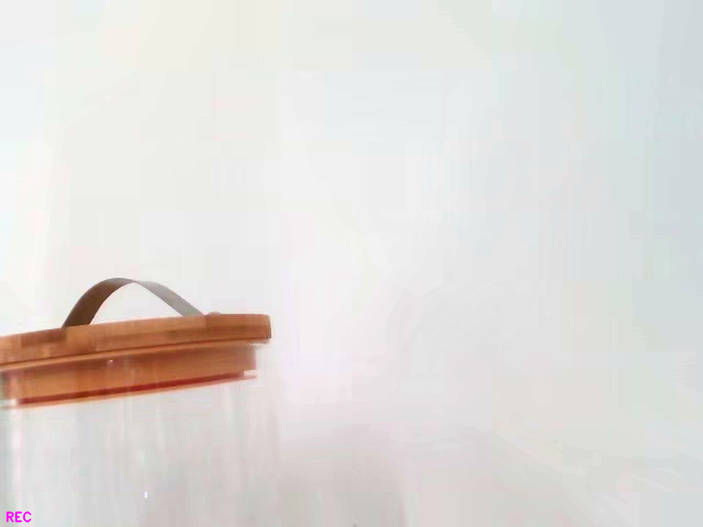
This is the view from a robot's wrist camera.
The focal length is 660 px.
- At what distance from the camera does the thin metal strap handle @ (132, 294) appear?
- about 0.451 m
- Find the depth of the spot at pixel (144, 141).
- about 0.511 m
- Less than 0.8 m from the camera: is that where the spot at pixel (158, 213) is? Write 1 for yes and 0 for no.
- 1
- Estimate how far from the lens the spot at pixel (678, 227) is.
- about 0.434 m
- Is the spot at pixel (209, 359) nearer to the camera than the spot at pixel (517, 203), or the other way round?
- the spot at pixel (209, 359)
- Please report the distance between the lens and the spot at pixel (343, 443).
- about 0.455 m
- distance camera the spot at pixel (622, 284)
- about 0.436 m
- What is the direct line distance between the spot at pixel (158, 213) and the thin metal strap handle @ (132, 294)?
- about 0.078 m
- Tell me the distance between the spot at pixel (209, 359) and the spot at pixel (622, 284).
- about 0.270 m
